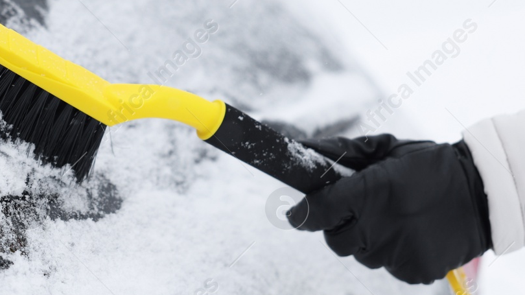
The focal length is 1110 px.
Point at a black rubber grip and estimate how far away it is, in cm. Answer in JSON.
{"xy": [273, 152], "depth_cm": 85.6}
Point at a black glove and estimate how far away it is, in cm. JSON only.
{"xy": [399, 205], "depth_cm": 88.2}
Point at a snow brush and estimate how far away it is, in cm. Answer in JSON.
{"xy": [76, 96], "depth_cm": 83.0}
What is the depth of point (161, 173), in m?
0.873
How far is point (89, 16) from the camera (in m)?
0.933
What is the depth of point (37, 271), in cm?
76.6
